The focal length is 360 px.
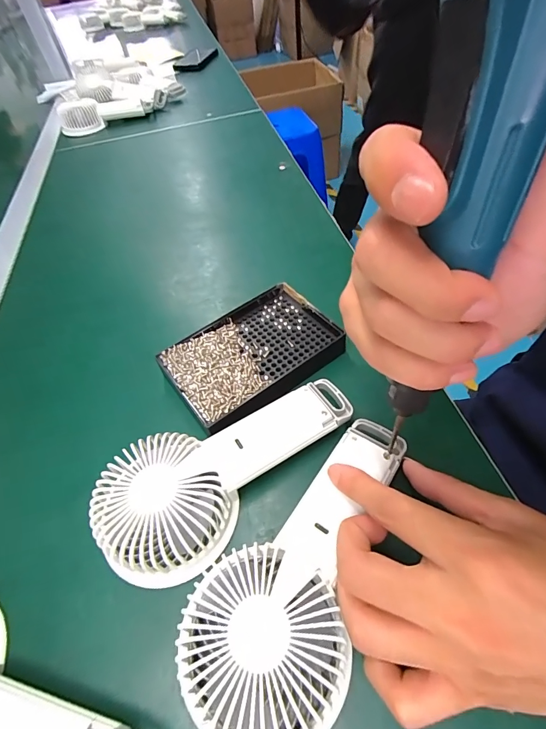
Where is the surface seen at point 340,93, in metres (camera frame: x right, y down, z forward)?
(0.307, -1.234, 1.628)

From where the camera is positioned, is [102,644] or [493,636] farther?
[102,644]

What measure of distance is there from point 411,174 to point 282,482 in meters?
0.20

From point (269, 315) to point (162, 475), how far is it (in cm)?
17.3

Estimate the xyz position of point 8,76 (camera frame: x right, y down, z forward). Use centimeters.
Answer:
(-103.2, -112.2, 139.4)

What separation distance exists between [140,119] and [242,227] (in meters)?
0.44

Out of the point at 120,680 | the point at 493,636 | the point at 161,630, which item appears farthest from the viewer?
the point at 161,630

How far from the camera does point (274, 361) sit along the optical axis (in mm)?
297

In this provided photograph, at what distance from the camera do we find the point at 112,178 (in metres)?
0.54

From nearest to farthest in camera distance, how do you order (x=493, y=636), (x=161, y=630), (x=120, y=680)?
(x=493, y=636)
(x=120, y=680)
(x=161, y=630)

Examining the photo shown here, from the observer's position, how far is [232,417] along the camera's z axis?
260 millimetres

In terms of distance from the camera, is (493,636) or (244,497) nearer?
(493,636)

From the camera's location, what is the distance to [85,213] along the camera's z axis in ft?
1.55

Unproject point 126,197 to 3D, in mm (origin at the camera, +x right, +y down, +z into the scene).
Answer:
(-204, -232, 496)

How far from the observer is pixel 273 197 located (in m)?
0.49

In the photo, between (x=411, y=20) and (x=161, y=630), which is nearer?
(x=161, y=630)

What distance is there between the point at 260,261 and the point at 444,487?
29.9 cm

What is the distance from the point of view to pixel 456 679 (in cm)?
15.0

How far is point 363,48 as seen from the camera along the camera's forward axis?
2.12m

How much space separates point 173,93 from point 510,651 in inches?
37.40

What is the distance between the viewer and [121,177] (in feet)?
1.77

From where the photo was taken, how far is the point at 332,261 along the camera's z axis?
1.297 feet

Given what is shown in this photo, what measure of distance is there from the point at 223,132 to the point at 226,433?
0.60 metres
